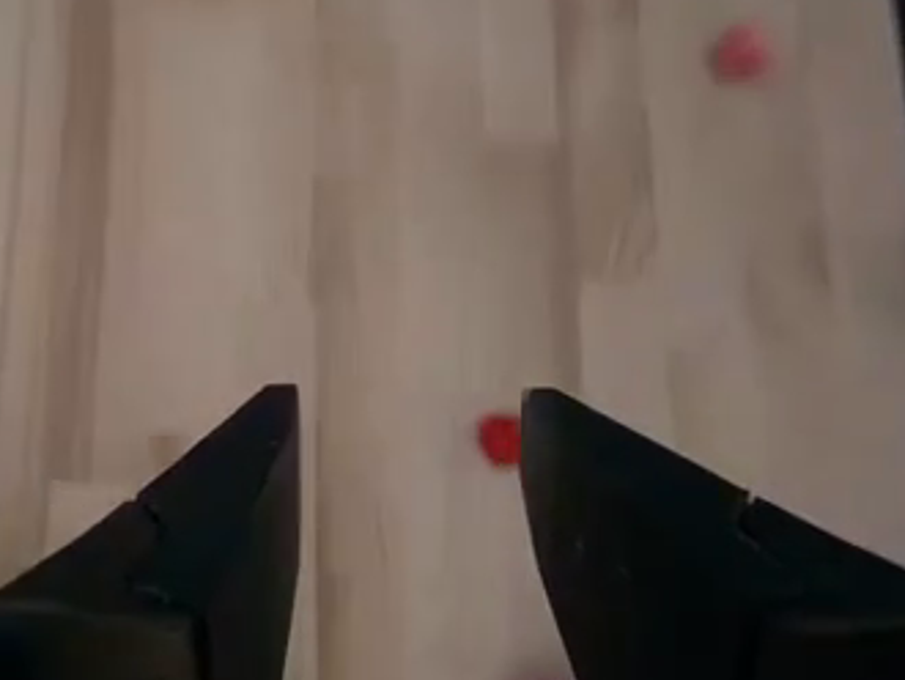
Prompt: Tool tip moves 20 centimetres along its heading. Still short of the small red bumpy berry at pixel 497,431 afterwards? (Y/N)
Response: Y

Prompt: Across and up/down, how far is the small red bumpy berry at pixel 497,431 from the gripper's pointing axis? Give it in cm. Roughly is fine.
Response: Shift 7 centimetres right and 17 centimetres down.

